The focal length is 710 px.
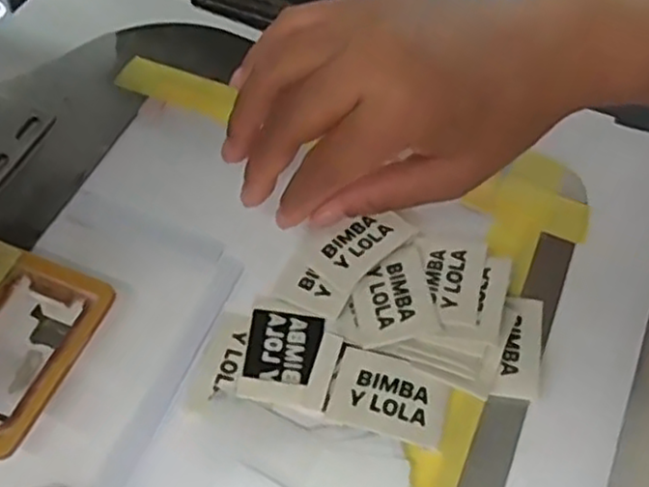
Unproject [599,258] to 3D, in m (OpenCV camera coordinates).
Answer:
(0.133, 0.007, 0.338)

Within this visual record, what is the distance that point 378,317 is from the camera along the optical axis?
311 millimetres

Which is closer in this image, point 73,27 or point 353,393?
point 353,393

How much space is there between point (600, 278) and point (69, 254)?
0.25m

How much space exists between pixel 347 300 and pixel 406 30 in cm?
11.9

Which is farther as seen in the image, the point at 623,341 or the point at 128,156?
the point at 128,156

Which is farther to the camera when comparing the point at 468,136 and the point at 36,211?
the point at 36,211

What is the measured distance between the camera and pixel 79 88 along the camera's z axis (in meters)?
0.40

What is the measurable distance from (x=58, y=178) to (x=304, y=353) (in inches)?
6.36

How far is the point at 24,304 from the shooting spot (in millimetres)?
329

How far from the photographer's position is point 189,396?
30.2 centimetres

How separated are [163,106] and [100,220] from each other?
7.9 cm

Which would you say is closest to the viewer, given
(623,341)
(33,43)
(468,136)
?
(468,136)

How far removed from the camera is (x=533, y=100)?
28.5 cm

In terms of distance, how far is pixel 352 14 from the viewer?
0.28 meters

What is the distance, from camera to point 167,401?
0.990 feet

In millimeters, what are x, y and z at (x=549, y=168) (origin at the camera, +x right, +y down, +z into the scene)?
(115, -38, 359)

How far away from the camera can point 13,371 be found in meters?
0.31

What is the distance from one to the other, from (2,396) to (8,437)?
0.109 feet

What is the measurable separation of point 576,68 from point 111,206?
0.23 m

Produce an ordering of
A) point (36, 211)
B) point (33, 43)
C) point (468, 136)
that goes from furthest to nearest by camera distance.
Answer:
point (33, 43) → point (36, 211) → point (468, 136)

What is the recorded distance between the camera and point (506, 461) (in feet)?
0.93

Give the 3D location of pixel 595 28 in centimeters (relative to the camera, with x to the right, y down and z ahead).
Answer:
(11.3, -9.0, 29.2)
